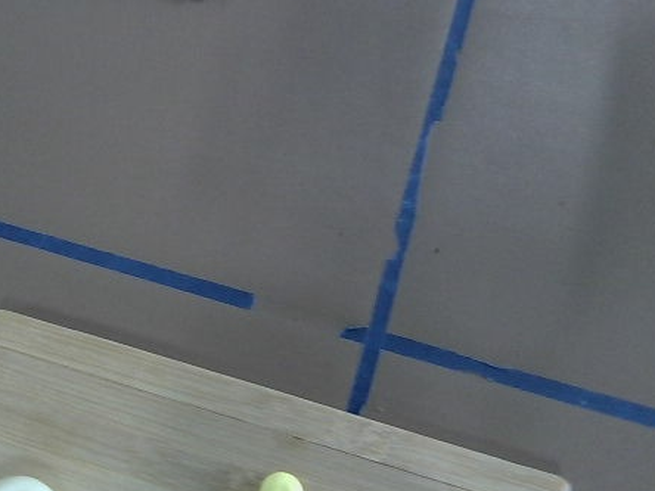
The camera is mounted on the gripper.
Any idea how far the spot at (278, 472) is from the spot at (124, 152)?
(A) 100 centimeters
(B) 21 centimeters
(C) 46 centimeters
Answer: (B) 21 centimeters
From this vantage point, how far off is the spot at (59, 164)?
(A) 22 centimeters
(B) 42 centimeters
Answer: (B) 42 centimeters
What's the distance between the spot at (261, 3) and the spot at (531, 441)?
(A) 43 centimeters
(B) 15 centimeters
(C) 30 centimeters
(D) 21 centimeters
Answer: (C) 30 centimeters
